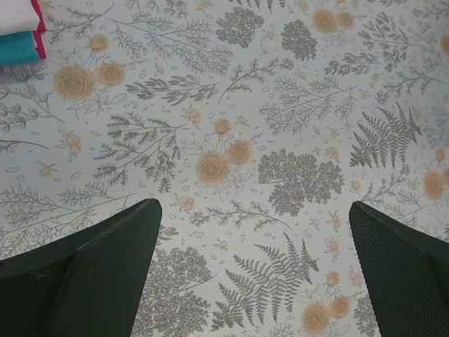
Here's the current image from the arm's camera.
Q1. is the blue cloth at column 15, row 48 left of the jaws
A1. yes

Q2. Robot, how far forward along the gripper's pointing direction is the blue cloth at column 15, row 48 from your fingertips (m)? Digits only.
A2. 0.19

